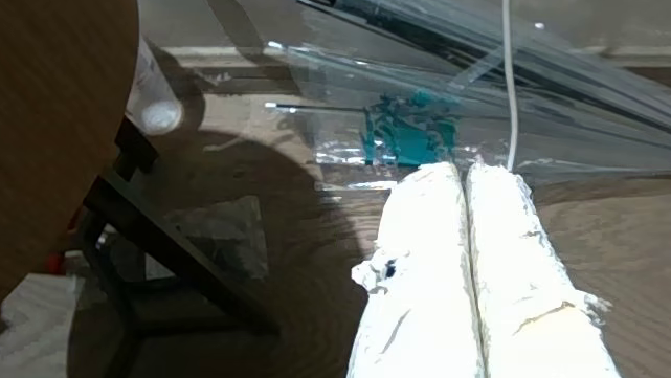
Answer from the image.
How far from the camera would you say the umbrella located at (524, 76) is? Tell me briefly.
I'd say 660 mm.
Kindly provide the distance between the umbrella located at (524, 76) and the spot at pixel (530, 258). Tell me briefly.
Around 607 mm.
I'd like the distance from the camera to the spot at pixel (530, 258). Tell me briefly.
Its depth is about 87 mm.
